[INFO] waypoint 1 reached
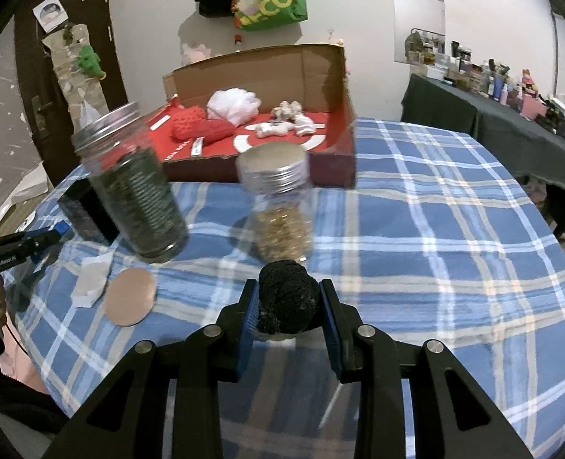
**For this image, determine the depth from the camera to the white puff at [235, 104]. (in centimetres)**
34cm

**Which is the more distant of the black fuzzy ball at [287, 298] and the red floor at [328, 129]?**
the red floor

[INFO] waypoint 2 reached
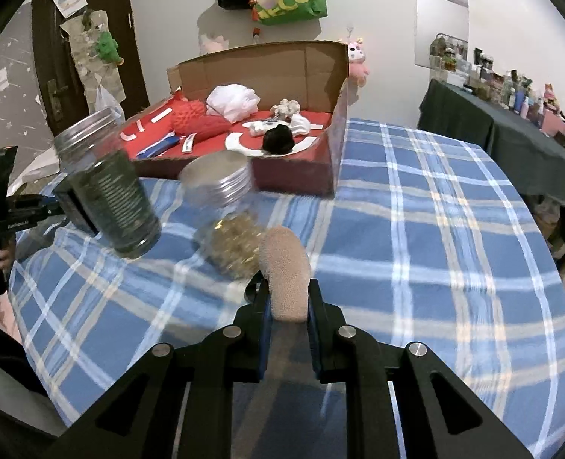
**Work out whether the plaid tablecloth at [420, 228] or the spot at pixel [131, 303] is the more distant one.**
the plaid tablecloth at [420, 228]

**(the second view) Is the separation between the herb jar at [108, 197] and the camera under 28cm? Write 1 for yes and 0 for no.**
1

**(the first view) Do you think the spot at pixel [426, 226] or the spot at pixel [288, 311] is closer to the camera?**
the spot at pixel [288, 311]

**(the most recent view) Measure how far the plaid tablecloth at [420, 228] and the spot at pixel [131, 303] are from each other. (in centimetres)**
24cm

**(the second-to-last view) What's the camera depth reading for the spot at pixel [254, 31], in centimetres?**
88cm

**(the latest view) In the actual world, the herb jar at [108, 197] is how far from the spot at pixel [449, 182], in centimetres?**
34cm

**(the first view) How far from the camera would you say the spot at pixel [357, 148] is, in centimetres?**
29cm

